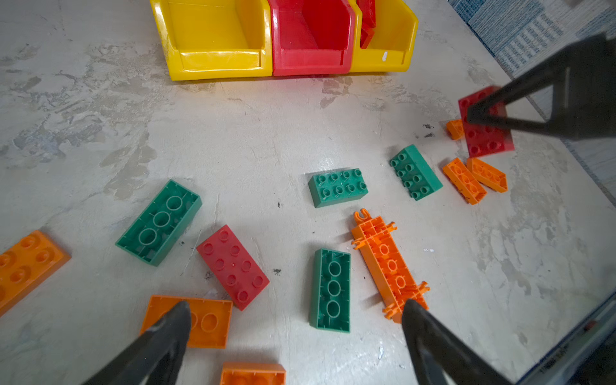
Where does the green brick at 329,289 sit, left or right, with respect to the gripper?

Right.

How far past the fingertips, in the pointing direction, is the green brick at 329,289? I need it in cm. Roughly is fine.

About 8 centimetres.

Moving forward 20 centimetres along where it's aimed, does the hand stay short of the orange plate at 387,263?

No.

Need to know: does aligning with the orange plate at 387,263 require a leftward move of the jaws?

No.

